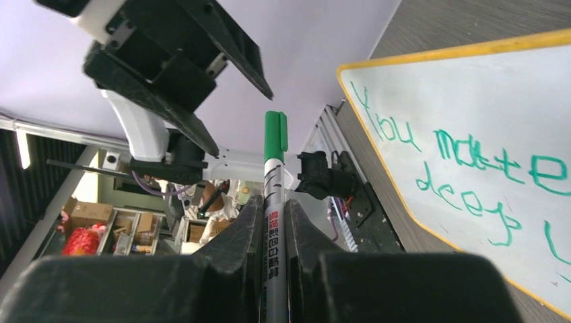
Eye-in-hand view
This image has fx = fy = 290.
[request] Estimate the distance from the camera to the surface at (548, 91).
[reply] 6.2 inches
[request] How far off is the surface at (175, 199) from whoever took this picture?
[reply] 34.2 inches
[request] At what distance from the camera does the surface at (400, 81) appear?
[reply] 10.5 inches
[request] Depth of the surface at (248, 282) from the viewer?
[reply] 2.8 inches
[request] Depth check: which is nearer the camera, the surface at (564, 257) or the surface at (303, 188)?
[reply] The surface at (564, 257)
